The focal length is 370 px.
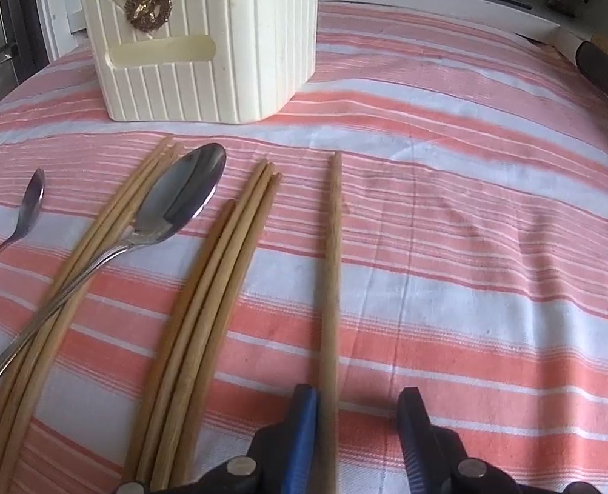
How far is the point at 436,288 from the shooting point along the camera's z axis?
5.88 inches

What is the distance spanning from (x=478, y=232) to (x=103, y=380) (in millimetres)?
183

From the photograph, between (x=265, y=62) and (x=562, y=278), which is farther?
(x=265, y=62)

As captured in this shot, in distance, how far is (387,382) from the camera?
123 mm

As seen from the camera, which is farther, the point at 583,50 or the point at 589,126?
the point at 583,50

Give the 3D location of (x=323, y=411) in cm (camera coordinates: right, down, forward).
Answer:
(0.6, 5.5, 11.8)

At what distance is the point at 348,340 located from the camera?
0.445 ft

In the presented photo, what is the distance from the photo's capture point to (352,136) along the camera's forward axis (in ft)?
0.753

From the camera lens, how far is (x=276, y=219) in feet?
0.593

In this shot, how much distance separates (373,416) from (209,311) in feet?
0.244

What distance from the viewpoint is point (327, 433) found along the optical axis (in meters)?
0.112

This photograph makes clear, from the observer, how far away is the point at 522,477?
0.092m

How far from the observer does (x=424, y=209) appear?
0.600 ft

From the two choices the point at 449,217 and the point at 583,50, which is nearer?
the point at 449,217

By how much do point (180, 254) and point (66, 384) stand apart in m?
0.079

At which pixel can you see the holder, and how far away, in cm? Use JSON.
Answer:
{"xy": [217, 55], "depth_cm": 21.0}

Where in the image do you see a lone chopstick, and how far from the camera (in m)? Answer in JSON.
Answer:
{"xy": [332, 303], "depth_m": 0.147}

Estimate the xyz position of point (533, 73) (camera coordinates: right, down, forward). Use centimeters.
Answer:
(26.6, -22.4, 35.6)
